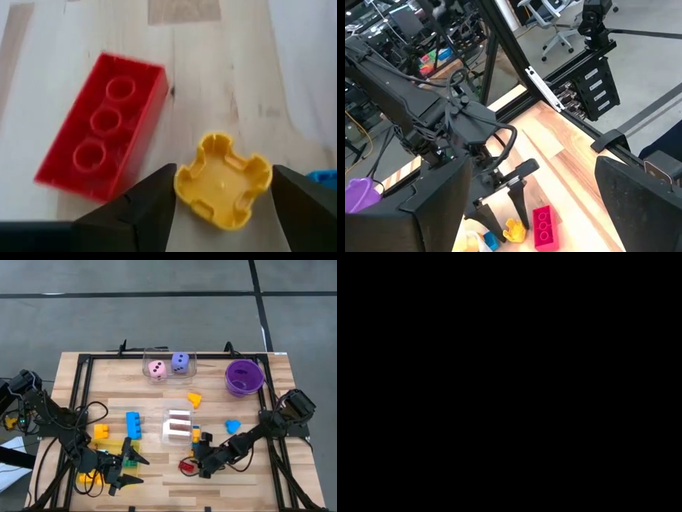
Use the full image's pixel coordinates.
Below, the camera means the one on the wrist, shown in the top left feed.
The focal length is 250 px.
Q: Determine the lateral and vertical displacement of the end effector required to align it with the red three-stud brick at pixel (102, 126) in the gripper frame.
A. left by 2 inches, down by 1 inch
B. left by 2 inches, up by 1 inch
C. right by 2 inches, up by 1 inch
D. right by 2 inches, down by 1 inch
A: B.
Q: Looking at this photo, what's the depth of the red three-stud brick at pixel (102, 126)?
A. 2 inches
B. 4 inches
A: B.
